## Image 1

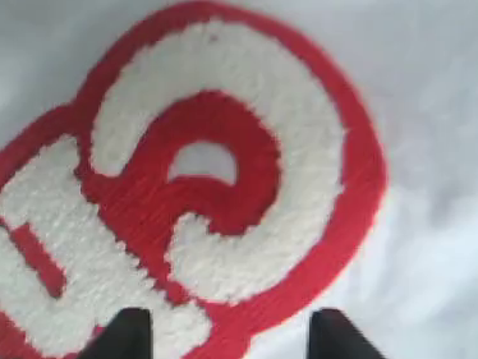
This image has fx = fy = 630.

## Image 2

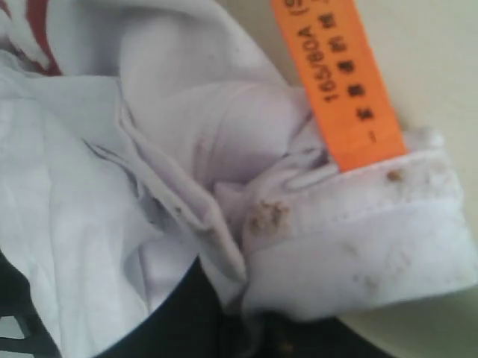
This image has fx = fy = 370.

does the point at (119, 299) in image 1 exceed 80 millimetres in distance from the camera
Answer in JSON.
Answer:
{"answer": true}
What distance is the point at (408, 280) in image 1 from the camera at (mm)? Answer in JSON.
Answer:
{"answer_mm": 175}
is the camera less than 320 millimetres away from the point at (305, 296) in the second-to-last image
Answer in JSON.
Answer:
{"answer": true}
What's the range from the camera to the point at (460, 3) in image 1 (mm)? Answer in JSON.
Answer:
{"answer_mm": 175}
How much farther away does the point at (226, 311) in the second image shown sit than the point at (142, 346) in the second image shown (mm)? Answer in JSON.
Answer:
{"answer_mm": 20}
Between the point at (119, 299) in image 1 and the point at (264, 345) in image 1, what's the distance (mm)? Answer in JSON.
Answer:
{"answer_mm": 42}
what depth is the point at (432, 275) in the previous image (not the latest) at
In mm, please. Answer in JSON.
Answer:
{"answer_mm": 174}
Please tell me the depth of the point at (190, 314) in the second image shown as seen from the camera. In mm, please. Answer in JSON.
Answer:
{"answer_mm": 75}
